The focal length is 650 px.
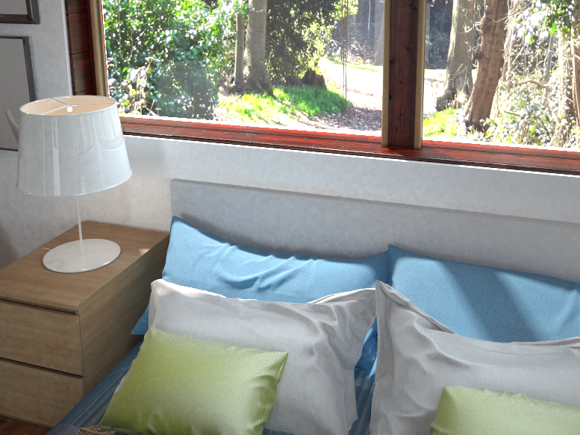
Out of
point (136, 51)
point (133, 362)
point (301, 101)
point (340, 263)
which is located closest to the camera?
point (133, 362)

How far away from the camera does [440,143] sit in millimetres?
2372

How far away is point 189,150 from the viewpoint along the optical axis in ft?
8.47

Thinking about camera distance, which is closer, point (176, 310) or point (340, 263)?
point (176, 310)

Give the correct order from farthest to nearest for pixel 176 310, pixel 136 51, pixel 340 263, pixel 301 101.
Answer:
pixel 136 51, pixel 301 101, pixel 340 263, pixel 176 310

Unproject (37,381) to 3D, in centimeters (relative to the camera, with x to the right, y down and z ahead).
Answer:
(-86, 55, 238)

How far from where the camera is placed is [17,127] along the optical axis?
9.19ft

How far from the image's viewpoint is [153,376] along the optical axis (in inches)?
76.9

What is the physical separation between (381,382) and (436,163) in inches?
29.9

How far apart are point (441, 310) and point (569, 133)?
75cm

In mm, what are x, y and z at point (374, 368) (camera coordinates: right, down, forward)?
(269, 472, 2177)

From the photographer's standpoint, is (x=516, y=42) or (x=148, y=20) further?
(x=148, y=20)

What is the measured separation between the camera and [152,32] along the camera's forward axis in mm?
2605

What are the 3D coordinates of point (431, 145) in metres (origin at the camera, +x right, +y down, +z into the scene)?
(0.52, -0.26, 2.39)

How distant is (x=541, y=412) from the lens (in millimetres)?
1690

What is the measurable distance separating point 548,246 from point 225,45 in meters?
1.39

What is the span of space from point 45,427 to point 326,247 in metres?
1.17

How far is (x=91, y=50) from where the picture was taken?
273 centimetres

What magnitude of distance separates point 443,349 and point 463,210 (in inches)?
23.5

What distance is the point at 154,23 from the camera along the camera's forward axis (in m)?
2.59

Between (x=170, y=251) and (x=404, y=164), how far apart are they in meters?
0.92

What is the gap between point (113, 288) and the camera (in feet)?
7.84

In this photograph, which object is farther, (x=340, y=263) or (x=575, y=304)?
(x=340, y=263)
